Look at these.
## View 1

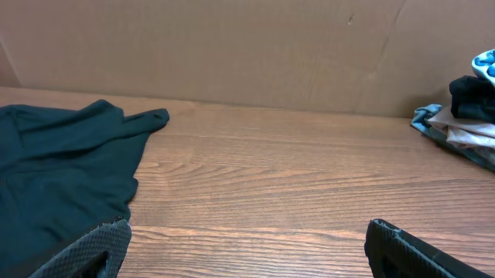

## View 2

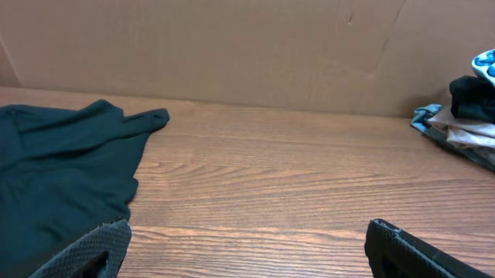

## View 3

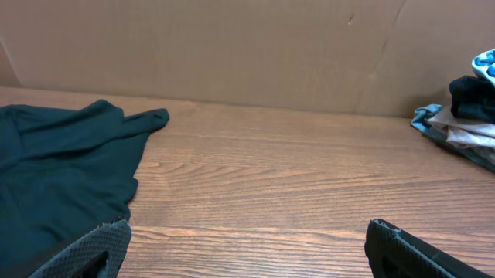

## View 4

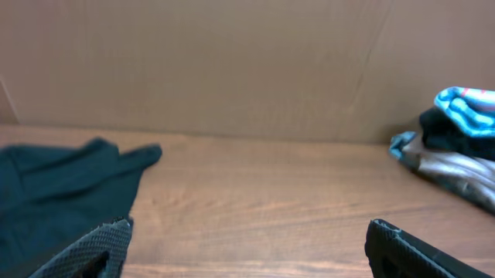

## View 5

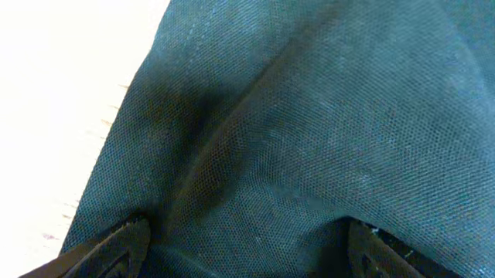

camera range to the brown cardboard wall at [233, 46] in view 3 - 0.54 meters
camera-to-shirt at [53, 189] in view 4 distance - 0.39 meters
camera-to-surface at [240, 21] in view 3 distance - 0.51 meters
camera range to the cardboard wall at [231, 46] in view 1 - 0.54 meters
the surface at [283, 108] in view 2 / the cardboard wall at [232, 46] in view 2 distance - 0.20 meters
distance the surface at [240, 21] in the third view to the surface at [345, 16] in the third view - 0.22 meters
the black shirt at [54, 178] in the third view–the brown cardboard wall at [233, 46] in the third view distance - 0.40 meters
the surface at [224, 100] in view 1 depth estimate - 0.62 meters
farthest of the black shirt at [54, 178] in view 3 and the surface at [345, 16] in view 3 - the surface at [345, 16] in view 3
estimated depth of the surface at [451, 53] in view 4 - 0.59 meters
